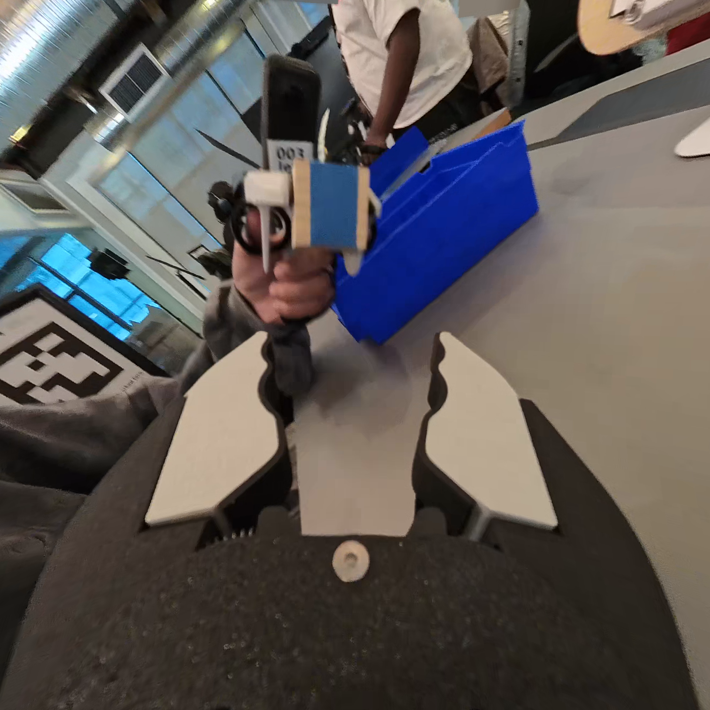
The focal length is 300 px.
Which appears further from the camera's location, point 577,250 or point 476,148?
point 476,148

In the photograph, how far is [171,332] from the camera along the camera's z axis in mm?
4125

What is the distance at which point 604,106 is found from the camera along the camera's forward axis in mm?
467

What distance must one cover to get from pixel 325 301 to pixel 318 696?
0.258 metres

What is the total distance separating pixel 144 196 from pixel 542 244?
5646 millimetres

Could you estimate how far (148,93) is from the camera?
3.260 m

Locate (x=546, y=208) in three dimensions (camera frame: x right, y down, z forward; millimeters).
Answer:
(239, -183, 372)

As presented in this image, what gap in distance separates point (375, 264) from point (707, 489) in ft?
0.965

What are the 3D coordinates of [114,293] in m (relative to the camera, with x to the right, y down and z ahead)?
(-3.532, -0.904, 4.374)

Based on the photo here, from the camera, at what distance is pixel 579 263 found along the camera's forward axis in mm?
273

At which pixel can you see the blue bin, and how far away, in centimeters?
(442, 246), 35.6 centimeters

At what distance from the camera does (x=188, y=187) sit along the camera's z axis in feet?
14.489

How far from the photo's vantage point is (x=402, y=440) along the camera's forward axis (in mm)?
262

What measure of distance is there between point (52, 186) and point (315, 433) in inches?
216.39

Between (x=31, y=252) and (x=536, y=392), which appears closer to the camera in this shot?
(x=536, y=392)

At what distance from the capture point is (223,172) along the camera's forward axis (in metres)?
4.367

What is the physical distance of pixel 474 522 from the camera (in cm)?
6.3

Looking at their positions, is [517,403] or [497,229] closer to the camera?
[517,403]
